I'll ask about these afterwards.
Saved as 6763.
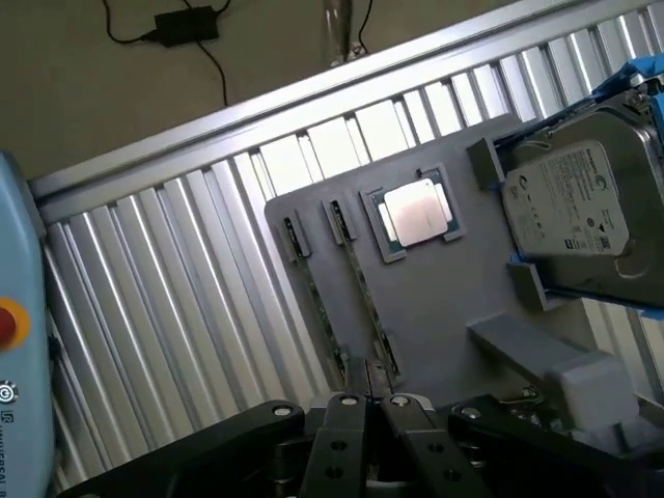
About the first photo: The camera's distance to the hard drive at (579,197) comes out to 216 mm.
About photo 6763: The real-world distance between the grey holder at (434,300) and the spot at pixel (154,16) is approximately 1229 mm.
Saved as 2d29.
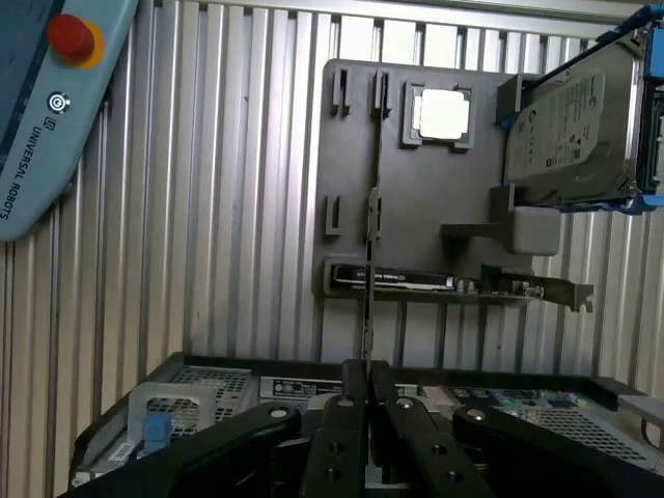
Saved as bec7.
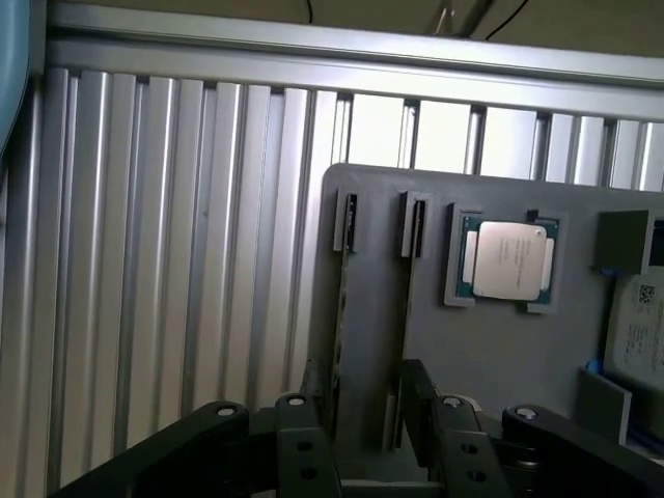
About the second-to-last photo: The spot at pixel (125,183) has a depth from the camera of 367 mm.
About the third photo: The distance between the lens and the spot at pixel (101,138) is 241 mm.
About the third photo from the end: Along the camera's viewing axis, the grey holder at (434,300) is 313 mm out.
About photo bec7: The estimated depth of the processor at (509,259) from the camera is 224 mm.
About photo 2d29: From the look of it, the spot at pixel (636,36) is 238 mm from the camera.
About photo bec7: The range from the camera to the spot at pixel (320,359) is 245 mm.
